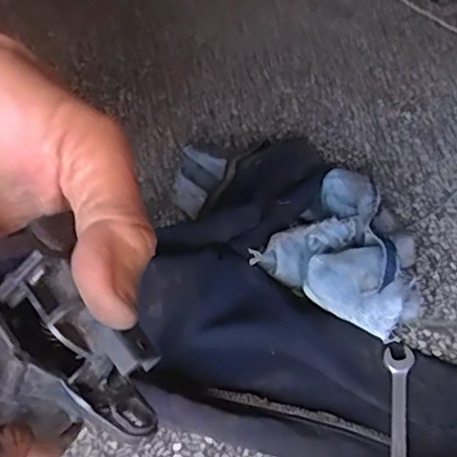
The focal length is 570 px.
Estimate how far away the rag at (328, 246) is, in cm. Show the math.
Edge pixels: (303, 213), (412, 320)
Actual span ≈ 10.7 cm
Span in pixels = √((412 − 303)² + (320 − 213)²) = 153 px
Distance = focal length × actual span ÷ span in pixels = 570 × 10.7 ÷ 153 = 39.9 cm
